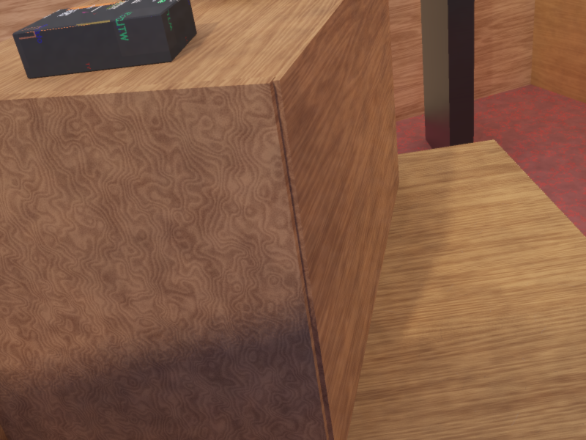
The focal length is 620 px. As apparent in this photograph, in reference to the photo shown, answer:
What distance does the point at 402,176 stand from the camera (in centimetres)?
84.0

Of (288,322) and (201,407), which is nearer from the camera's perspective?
(288,322)

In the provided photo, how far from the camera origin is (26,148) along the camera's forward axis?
35.1 centimetres

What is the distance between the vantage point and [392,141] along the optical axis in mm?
758

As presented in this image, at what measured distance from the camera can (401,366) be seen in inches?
20.78

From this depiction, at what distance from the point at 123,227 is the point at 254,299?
88mm

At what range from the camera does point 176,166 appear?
33.3cm

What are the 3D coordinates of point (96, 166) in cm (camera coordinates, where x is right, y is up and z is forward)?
(-11.0, 3.0, 34.6)

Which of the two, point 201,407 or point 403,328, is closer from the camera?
point 201,407

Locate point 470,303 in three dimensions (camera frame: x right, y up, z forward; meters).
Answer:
(0.169, -0.080, 0.587)

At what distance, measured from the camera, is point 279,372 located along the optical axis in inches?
15.53

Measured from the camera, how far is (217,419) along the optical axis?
433 mm

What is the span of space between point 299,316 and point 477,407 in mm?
199

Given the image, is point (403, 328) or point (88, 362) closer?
point (88, 362)

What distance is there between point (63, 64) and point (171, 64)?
0.222 feet

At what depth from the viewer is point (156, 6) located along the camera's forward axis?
1.224 ft

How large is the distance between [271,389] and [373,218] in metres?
0.25

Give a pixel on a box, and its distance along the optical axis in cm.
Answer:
(105, 37), 35.7 cm
